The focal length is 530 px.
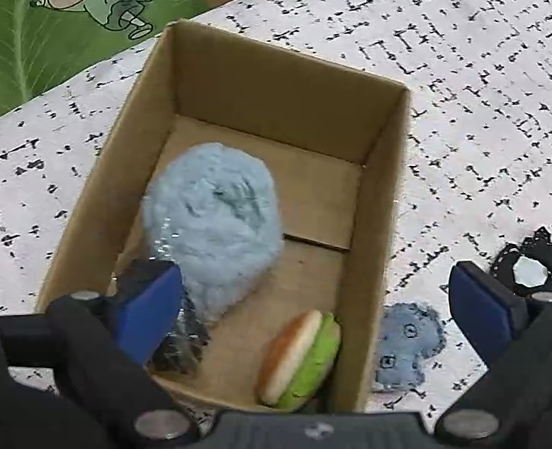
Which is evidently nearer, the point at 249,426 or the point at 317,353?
the point at 249,426

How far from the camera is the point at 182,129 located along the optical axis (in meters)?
0.36

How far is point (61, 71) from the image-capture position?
885mm

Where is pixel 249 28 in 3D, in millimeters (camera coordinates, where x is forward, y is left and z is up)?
(407, 23, 158)

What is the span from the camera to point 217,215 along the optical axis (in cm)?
28.2

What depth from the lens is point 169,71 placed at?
1.038 feet

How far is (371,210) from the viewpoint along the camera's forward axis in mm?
301

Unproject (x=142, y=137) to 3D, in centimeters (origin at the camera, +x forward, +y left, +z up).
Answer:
(30.7, 8.0, 5.0)

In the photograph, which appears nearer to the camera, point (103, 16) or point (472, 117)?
point (472, 117)

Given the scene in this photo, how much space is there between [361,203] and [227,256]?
10.6 centimetres

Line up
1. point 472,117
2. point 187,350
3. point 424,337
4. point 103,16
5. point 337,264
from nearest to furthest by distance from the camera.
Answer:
1. point 187,350
2. point 424,337
3. point 337,264
4. point 472,117
5. point 103,16

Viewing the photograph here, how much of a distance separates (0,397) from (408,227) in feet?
1.07

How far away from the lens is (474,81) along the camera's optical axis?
0.43 m

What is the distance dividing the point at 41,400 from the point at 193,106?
1.017 feet

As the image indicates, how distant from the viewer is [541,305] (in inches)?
3.68

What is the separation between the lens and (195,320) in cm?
27.5

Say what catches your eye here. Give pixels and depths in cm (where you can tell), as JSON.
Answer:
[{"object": "fluffy blue plush", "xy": [215, 222], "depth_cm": 27.7}, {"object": "burger toy", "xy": [300, 355], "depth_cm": 26.8}, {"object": "cardboard box", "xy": [378, 167]}]

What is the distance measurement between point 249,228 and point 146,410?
0.21m
